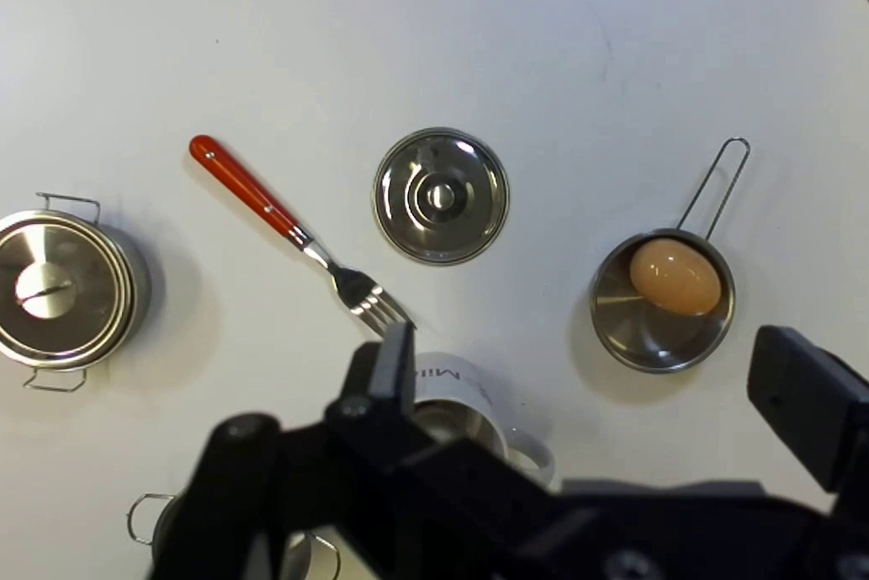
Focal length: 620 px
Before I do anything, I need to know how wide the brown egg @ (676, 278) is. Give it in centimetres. 4.4 centimetres
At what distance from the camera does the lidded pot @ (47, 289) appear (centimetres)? 38.5 centimetres
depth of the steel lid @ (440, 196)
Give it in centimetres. 41.7 centimetres
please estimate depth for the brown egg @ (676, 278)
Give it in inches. 15.7 inches
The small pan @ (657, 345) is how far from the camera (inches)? 16.7 inches
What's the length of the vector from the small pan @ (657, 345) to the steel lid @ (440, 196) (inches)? 7.1 inches
